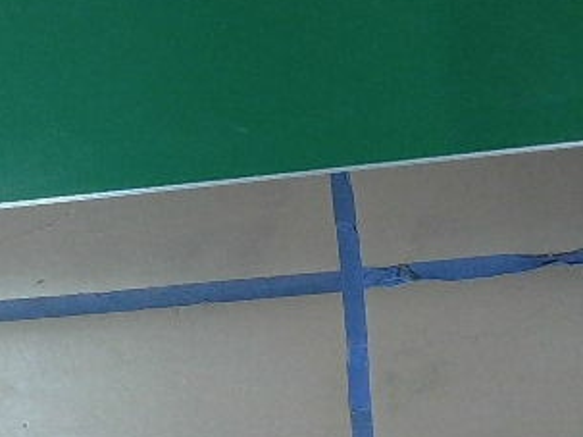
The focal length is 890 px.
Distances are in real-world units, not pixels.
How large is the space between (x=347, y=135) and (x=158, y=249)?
115mm

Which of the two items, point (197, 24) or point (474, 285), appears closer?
point (197, 24)

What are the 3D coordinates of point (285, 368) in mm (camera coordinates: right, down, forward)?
(-3, 70, 415)

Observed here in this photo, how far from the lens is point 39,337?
0.411m

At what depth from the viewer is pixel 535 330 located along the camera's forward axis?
0.419 meters

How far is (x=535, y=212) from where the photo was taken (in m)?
0.419

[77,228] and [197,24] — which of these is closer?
[197,24]

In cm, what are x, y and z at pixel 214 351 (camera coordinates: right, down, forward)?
(-3.6, 6.2, 41.4)

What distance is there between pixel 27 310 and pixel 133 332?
0.051 meters

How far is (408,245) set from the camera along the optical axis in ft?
1.368

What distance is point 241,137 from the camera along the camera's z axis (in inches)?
13.62

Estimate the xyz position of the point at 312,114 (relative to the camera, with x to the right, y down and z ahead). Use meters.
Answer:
(0.008, -0.039, 0.347)

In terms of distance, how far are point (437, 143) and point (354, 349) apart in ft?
0.378

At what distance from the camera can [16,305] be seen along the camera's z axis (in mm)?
410

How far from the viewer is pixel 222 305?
414 mm

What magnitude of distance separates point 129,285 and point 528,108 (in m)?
0.190

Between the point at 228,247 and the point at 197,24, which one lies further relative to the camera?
the point at 228,247

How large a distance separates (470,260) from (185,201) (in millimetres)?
134

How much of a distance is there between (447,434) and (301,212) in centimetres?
12.4

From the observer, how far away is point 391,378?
1.368ft

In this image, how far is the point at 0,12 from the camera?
34.5 centimetres
